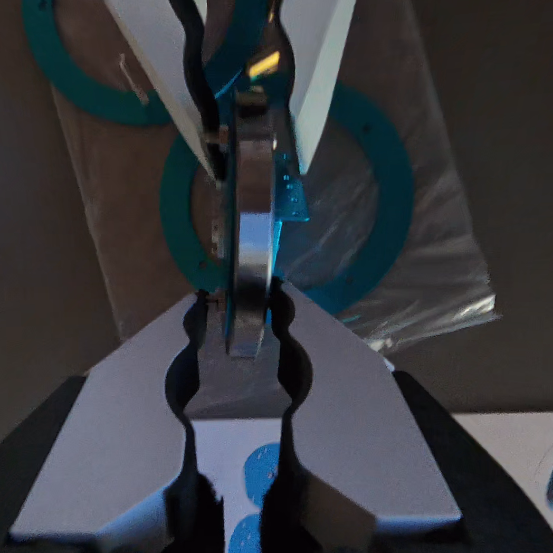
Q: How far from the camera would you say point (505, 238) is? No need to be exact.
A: 21 cm
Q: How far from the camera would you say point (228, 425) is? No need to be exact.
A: 20 cm
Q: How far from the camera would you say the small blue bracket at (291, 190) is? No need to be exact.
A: 16 cm
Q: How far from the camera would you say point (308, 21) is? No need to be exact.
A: 13 cm
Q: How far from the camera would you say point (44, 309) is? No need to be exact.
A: 21 cm
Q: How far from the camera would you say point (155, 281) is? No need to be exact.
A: 21 cm
